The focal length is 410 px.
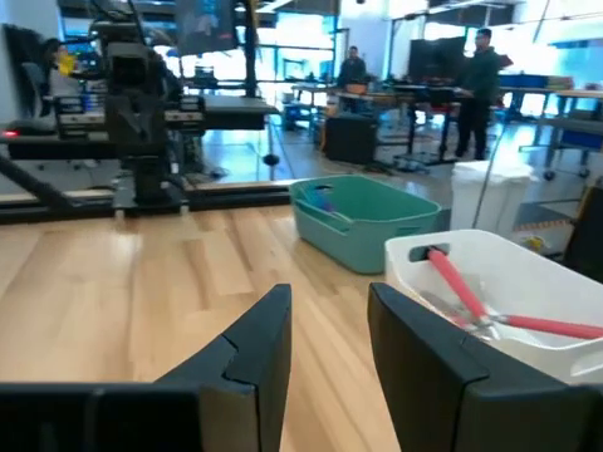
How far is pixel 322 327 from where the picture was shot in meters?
0.415

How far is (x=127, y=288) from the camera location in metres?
0.471

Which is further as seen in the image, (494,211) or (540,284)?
(494,211)

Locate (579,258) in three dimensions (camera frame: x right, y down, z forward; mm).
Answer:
(1465, 169, 2151)

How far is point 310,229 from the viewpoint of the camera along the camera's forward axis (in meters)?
0.585

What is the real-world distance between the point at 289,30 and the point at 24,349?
16.646 ft

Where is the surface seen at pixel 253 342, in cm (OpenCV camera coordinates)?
(-0.9, 2.0, 7.1)

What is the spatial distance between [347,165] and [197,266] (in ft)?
13.861

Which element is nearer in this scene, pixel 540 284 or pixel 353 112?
pixel 540 284

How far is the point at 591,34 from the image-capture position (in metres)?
4.423

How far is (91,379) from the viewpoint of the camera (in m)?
0.328

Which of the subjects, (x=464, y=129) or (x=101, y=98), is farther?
(x=464, y=129)

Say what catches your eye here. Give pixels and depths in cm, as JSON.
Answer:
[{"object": "table", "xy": [432, 96], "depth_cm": 426.2}]

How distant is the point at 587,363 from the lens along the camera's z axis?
284 mm

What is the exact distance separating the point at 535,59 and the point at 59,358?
5.727 metres

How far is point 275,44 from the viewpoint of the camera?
189.29 inches

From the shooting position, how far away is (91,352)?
360mm

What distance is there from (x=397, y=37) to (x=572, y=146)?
7.592 ft
